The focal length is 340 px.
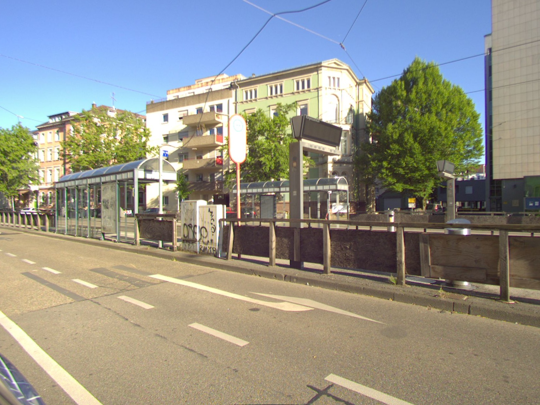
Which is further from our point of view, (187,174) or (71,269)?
(187,174)

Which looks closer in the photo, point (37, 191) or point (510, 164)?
point (510, 164)

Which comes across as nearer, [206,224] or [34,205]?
[206,224]

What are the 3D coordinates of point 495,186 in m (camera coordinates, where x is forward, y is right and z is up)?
(45.05, 30.34, 2.08)

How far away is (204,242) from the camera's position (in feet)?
29.7

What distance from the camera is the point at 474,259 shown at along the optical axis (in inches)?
191

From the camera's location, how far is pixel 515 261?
4.47m

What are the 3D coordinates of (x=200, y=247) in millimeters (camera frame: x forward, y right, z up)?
(9166, -1869, -1188)

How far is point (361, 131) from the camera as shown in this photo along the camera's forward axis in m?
40.1

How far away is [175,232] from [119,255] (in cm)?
210

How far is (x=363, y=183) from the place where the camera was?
3306 centimetres

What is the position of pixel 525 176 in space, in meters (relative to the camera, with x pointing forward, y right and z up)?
(28.18, 21.60, 2.11)

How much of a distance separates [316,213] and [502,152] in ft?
62.7

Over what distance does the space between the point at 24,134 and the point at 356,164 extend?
5767 cm

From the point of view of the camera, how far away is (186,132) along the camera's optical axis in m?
44.4

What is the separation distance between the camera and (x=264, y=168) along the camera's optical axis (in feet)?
98.8

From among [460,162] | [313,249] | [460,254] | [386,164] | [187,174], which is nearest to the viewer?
[460,254]

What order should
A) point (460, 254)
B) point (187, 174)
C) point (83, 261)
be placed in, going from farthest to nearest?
point (187, 174) > point (83, 261) > point (460, 254)

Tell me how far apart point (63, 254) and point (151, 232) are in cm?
276

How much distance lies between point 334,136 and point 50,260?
27.4 feet

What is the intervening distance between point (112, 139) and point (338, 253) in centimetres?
4708

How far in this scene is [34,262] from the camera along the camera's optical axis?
9317 millimetres

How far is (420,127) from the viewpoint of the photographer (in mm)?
28045
